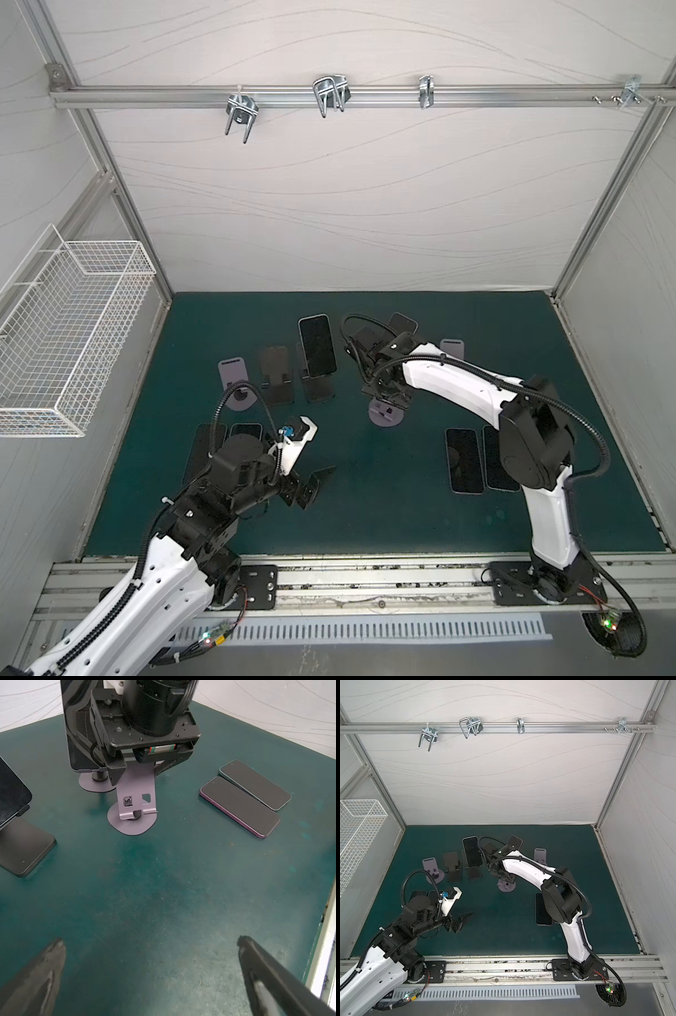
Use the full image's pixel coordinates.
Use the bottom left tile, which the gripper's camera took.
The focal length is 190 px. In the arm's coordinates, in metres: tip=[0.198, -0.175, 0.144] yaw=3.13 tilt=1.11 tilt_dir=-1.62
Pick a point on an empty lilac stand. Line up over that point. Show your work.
Empty lilac stand: at (135, 796)
Spot straight below the gripper: (140, 974)
Gap right in the picture ≈ -0.013 m
Gap up in the picture ≈ 0.197 m
Picture right, in the arm's axes = (cos(yaw), sin(yaw)) = (cos(3.13), sin(3.13)) = (-1.000, 0.012)
Picture up, in the arm's axes = (-sin(yaw), cos(yaw)) = (-0.012, -1.000)
Move = gap right × picture right + gap up × picture up = -0.013 × (-1.000, 0.012) + 0.197 × (-0.012, -1.000) = (0.011, -0.197) m
New position = tip + move = (0.198, -0.175) + (0.011, -0.197) = (0.209, -0.372) m
Length of the move = √(0.011² + (-0.197)²) = 0.197 m
Lined up already (within 0.02 m)? 0.197 ≥ 0.02, so no
